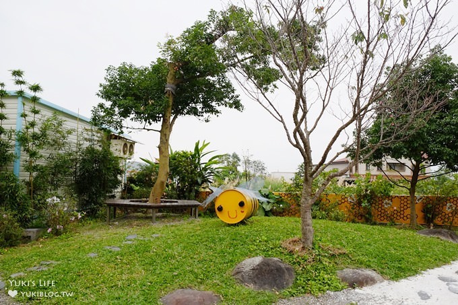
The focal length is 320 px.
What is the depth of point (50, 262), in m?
4.52
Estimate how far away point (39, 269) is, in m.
4.27
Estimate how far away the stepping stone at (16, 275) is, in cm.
403.9
